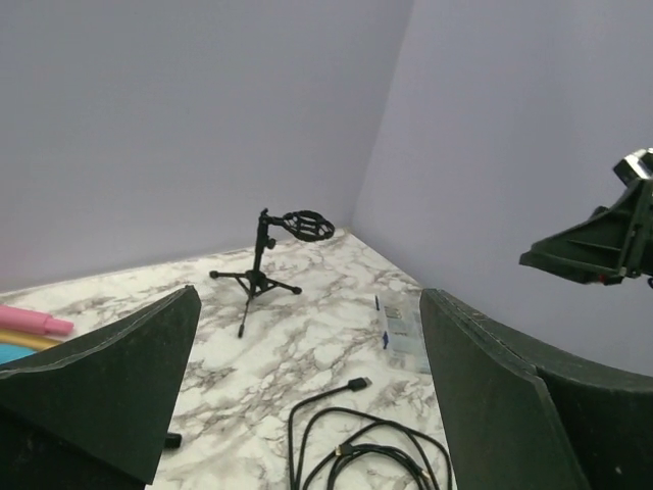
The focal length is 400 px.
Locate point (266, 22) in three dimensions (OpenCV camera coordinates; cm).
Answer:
(-11.8, -42.9, 74.9)

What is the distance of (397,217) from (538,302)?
414 mm

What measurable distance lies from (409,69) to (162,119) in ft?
2.010

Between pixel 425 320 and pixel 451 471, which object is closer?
pixel 425 320

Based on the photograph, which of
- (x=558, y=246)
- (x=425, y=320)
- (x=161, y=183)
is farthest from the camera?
(x=161, y=183)

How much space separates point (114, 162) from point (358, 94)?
583 millimetres

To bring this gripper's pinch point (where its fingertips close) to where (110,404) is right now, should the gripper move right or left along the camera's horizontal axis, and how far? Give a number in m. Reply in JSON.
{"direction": "left", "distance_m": 0.042}

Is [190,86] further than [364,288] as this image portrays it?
No

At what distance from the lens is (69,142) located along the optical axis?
25.22 inches

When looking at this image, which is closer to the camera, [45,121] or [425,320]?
[425,320]

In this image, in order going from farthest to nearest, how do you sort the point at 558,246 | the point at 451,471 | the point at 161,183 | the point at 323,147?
the point at 323,147
the point at 161,183
the point at 451,471
the point at 558,246

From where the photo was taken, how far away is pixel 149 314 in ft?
0.369

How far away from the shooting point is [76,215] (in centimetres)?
70.5

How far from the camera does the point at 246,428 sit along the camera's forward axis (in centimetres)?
57.2

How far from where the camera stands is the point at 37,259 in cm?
69.9

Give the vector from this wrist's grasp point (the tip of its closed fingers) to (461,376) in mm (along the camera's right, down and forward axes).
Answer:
(42, 15, -42)

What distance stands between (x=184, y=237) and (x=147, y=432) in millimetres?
820

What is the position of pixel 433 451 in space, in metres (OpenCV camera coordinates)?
(0.159, 0.309, 0.607)

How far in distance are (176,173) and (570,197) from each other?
2.559 ft

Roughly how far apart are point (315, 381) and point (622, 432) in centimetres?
65.8

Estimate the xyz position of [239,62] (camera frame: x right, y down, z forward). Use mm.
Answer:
(-171, -355, 754)

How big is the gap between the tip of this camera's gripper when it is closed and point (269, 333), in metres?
0.626

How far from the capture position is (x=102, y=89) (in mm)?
632

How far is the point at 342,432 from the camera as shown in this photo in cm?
60.2

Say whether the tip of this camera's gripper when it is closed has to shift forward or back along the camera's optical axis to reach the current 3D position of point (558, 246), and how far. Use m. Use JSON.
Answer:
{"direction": "forward", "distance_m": 0.271}

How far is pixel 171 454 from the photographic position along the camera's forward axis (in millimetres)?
515

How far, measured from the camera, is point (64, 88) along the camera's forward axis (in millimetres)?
599
